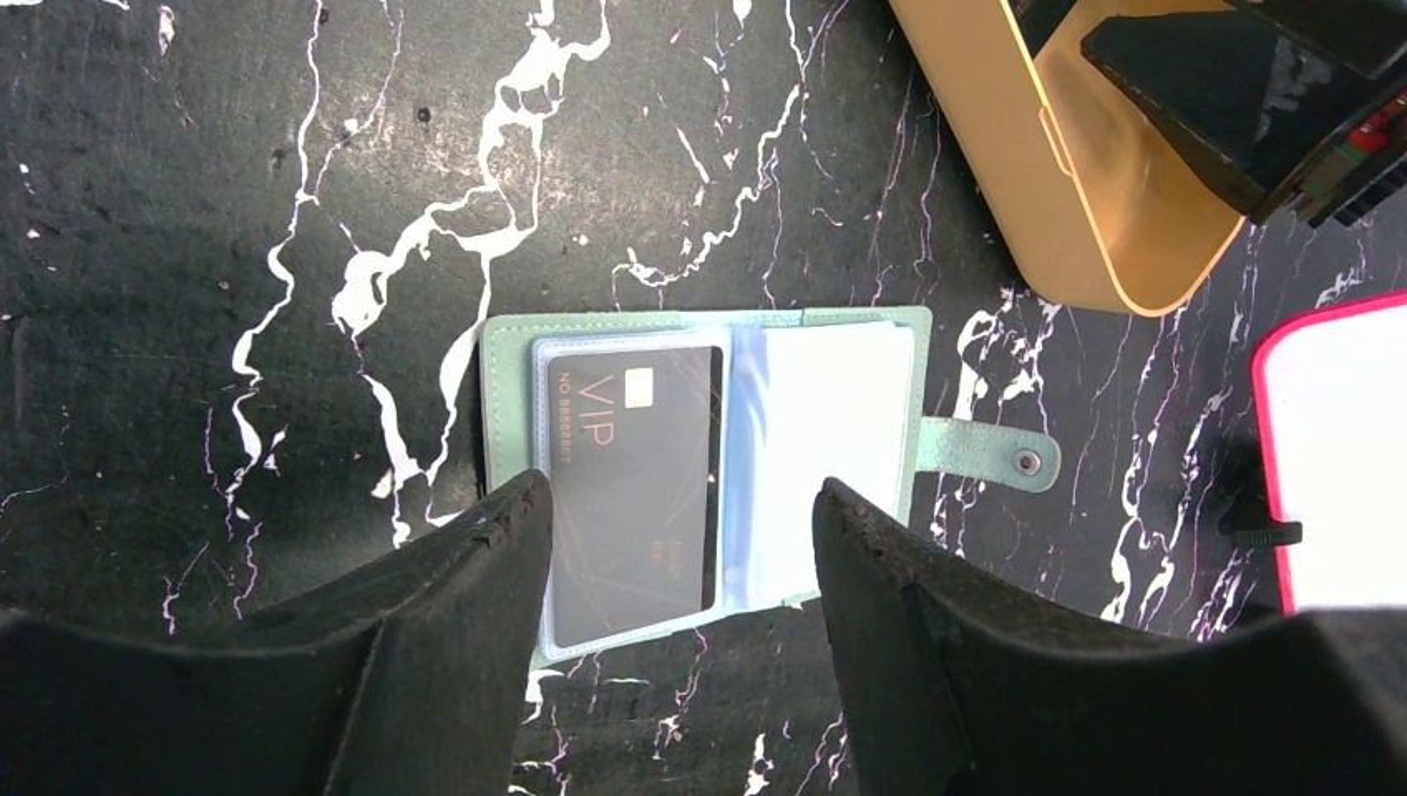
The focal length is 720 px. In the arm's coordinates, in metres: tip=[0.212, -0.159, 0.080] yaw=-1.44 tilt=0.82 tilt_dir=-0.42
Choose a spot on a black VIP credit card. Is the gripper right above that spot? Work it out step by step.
Black VIP credit card: at (632, 398)
Spot straight below the gripper: (583, 433)
Offset right in the picture ≈ 0.014 m
Offset up in the picture ≈ 0.008 m
Picture right, in the arm's axes = (cos(yaw), sin(yaw)) = (cos(-1.44), sin(-1.44)) = (0.130, -0.991)
Picture up, in the arm's axes = (-sin(yaw), cos(yaw)) = (0.991, 0.130)
Move = offset right · picture right + offset up · picture up = 0.014 · (0.130, -0.991) + 0.008 · (0.991, 0.130) = (0.010, -0.013) m
New position = tip + move = (0.212, -0.159) + (0.010, -0.013) = (0.222, -0.172) m
Length of the move = √(0.010² + (-0.013)²) = 0.016 m
Lined up (within 0.02 m)? 0.016 < 0.02, so yes
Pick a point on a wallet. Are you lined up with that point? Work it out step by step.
Wallet: at (686, 415)
Spot straight below the gripper: (583, 433)
Offset right in the picture ≈ 0.032 m
Offset up in the picture ≈ 0.002 m
Picture right, in the arm's axes = (cos(yaw), sin(yaw)) = (cos(-1.44), sin(-1.44)) = (0.130, -0.991)
Picture up, in the arm's axes = (-sin(yaw), cos(yaw)) = (0.991, 0.130)
Move = offset right · picture right + offset up · picture up = 0.032 · (0.130, -0.991) + 0.002 · (0.991, 0.130) = (0.006, -0.031) m
New position = tip + move = (0.212, -0.159) + (0.006, -0.031) = (0.218, -0.190) m
Length of the move = √(0.006² + (-0.031)²) = 0.032 m
Lined up (within 0.02 m)? 0.032 ≥ 0.02, so no
